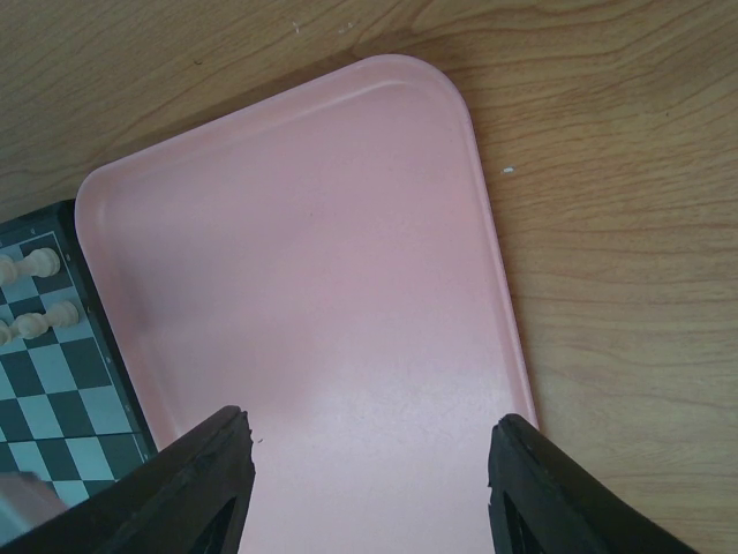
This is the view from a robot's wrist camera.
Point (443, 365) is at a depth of 20.9cm.
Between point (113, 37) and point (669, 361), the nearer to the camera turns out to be point (669, 361).
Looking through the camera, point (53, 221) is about 25.2cm away.
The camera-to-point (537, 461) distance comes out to 6.8cm.
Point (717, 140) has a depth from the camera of 15.5cm.
